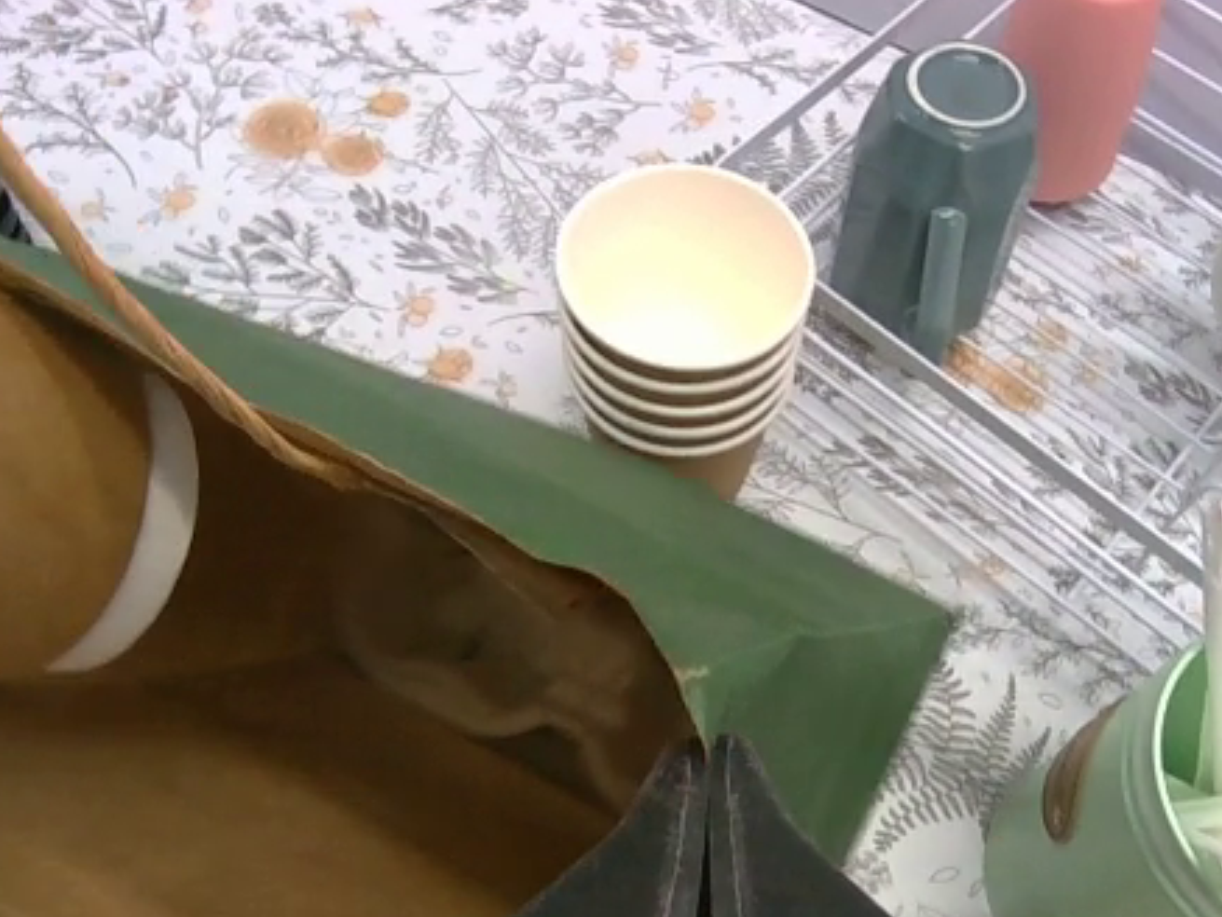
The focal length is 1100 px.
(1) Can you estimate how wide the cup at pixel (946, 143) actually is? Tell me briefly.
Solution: The cup at pixel (946, 143): about 7.4 centimeters.
